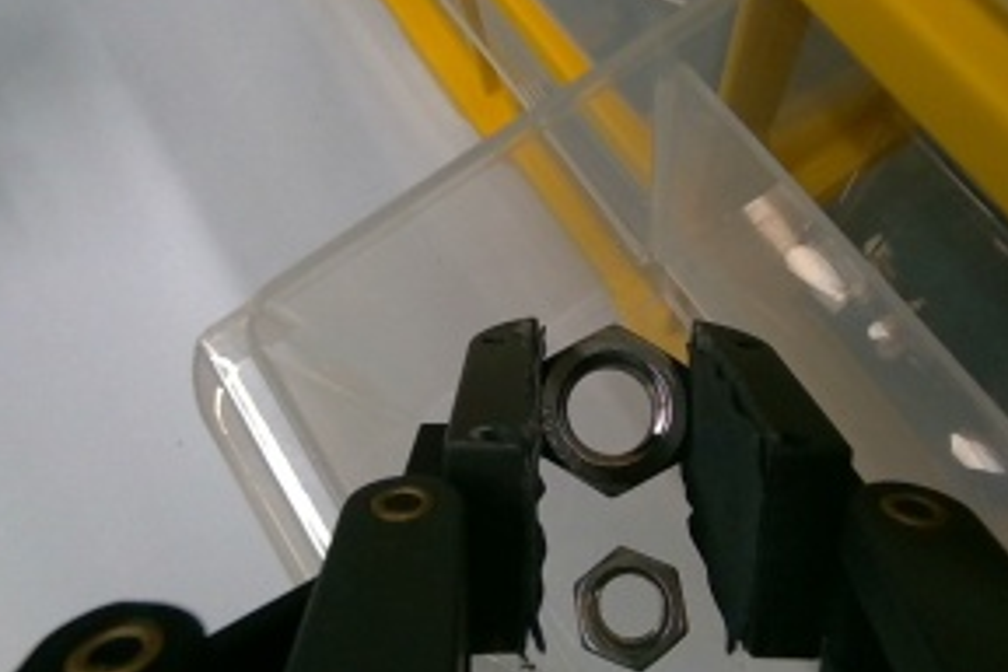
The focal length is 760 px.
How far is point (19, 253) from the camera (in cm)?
33.7
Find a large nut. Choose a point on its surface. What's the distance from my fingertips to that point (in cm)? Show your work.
Where the fingertips would meet: pixel (598, 369), depth ≈ 11.2 cm
Large nut: pixel (614, 351), depth ≈ 9.9 cm
Ahead = object depth - fingertip depth = 9.9 - 11.2 = -1.3 cm
Right of the fingertips ≈ 0.1 cm
Down from the fingertips ≈ -0.3 cm
Straight-line distance = √(ahead² + right² + down²) = √((-1.3)² + 0.1² + (-0.3)²) = 1.3 cm
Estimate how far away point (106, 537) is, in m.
0.293
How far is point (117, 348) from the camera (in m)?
0.318
